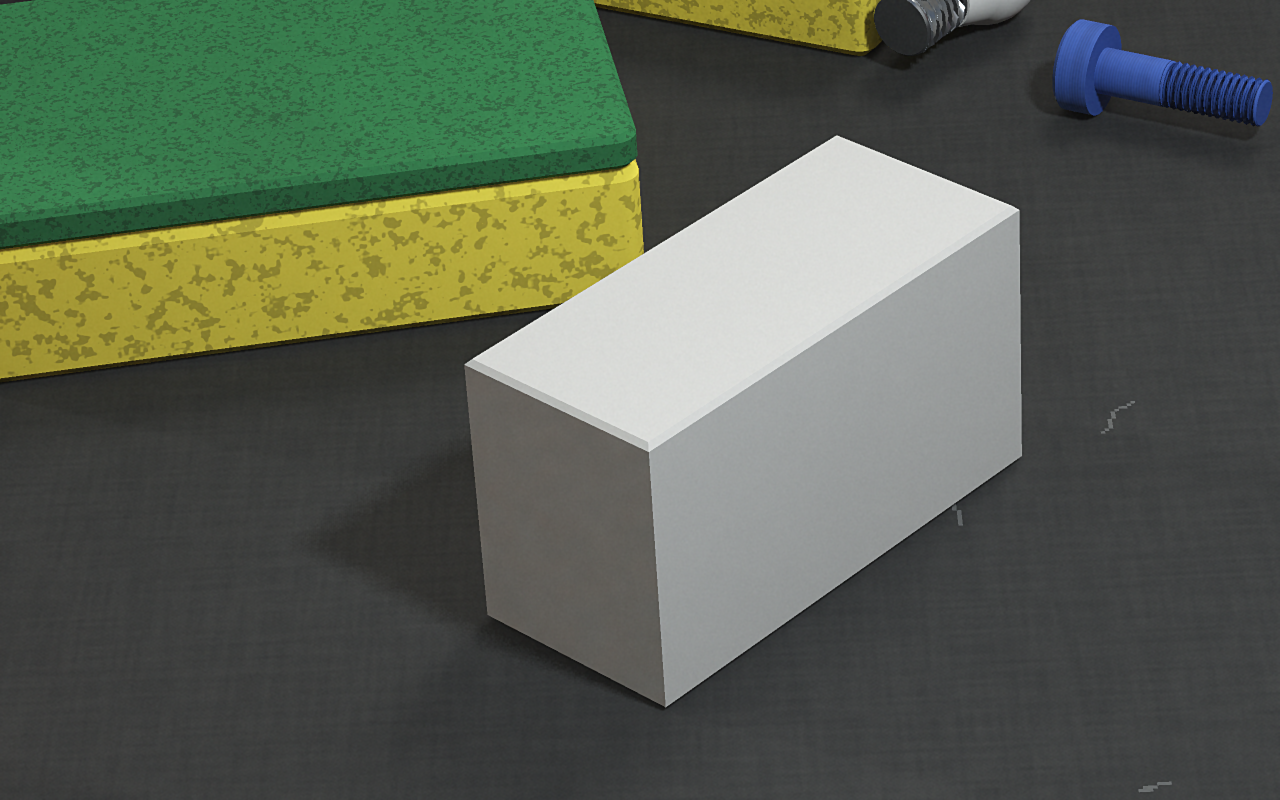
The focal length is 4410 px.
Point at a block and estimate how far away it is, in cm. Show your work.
Location: (746, 415)
Endpoints: (485, 591), (1018, 215)
Span in the image = sqrt((1018 - 485)^2 + (591 - 215)^2) = 652 px
Physical span: about 9.2 cm
Depth = focal length * physical span / span in the image = 4410 * 9.2 / 652 = 62.2 cm
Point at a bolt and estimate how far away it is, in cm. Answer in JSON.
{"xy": [1148, 79], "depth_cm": 72.3}
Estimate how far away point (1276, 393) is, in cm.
66.2
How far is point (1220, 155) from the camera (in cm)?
72.1
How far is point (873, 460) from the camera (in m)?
0.621
